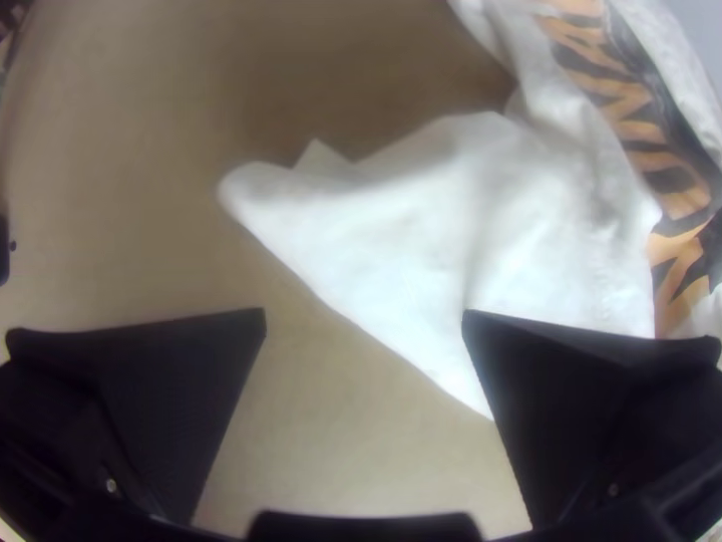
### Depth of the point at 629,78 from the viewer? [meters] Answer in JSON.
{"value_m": 0.176}

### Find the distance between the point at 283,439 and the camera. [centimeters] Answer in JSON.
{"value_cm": 13.6}

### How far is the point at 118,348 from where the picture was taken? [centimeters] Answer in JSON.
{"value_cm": 5.1}

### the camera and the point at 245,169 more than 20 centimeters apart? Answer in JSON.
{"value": false}

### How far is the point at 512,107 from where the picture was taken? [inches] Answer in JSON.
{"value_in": 6.2}

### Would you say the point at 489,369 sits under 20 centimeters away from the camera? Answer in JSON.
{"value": true}

